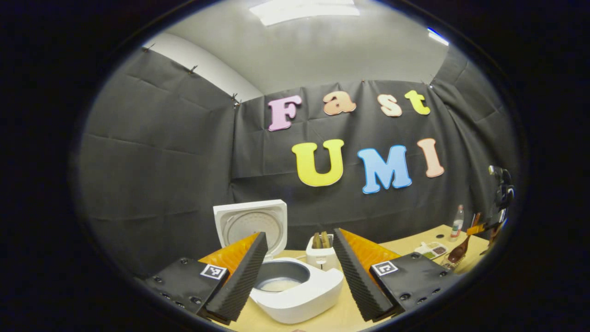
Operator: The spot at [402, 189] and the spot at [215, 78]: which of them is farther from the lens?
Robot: spot at [215, 78]
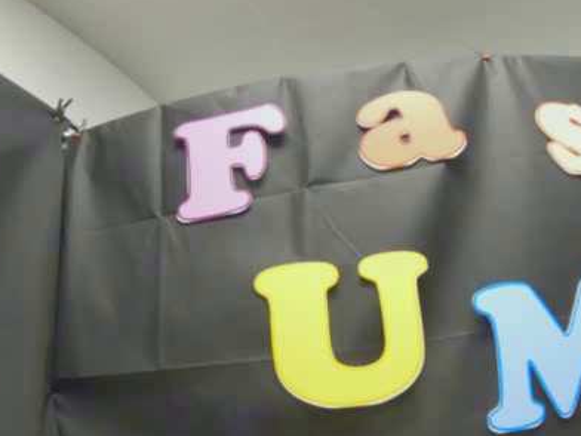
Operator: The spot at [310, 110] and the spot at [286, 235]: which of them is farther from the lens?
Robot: spot at [310, 110]
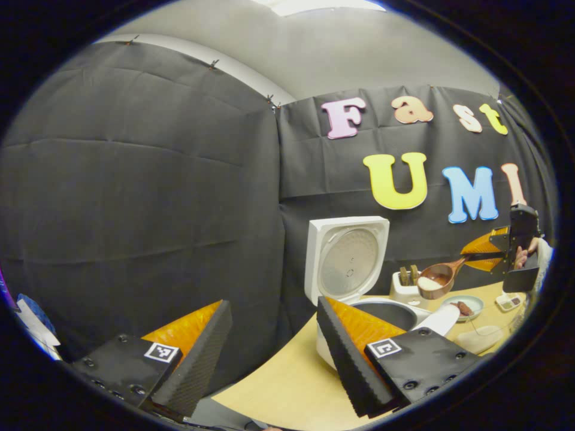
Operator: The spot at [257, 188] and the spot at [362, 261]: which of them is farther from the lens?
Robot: spot at [257, 188]
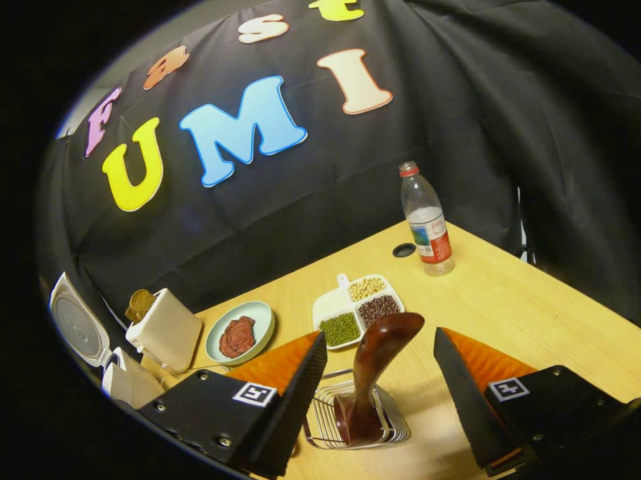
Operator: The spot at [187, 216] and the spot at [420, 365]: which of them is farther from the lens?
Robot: spot at [187, 216]
